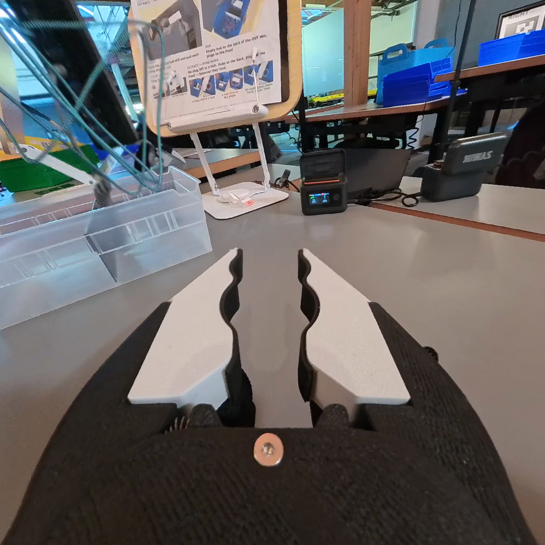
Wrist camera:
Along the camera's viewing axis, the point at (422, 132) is 2.92 metres out.
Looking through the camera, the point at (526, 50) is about 1.31 metres away.
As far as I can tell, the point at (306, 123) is 2.04 metres from the camera.
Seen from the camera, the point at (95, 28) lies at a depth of 3.38 metres.
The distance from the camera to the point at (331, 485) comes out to 0.05 metres.
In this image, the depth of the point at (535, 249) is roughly 0.27 metres.
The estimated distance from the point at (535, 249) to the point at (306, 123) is 2.13 metres.
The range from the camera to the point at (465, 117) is 2.19 metres.
